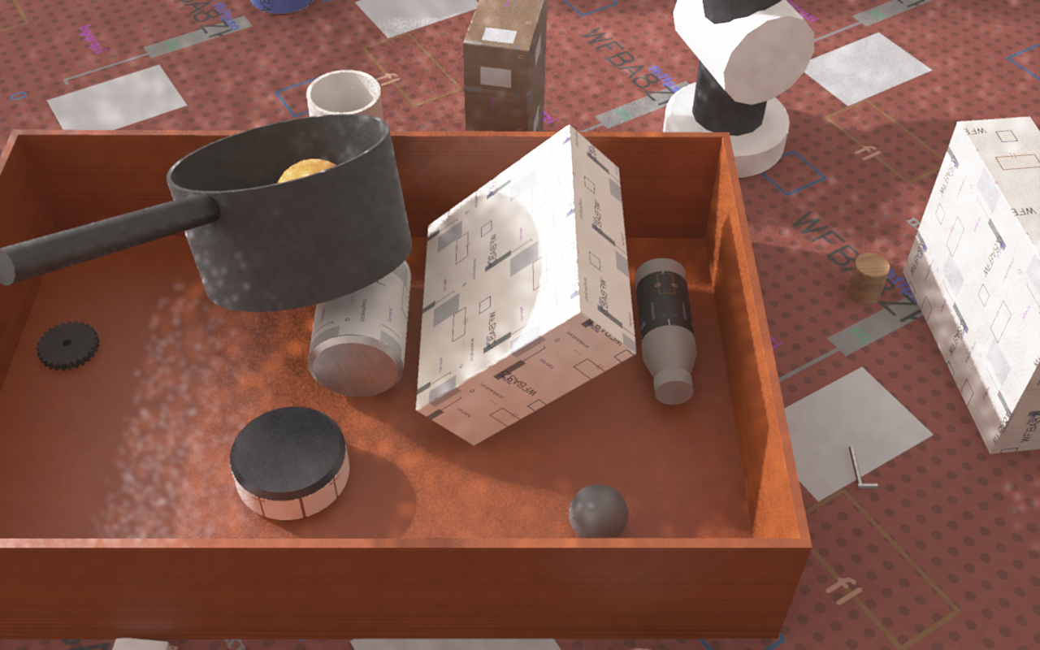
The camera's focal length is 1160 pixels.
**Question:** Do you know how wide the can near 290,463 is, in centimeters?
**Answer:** 8.3

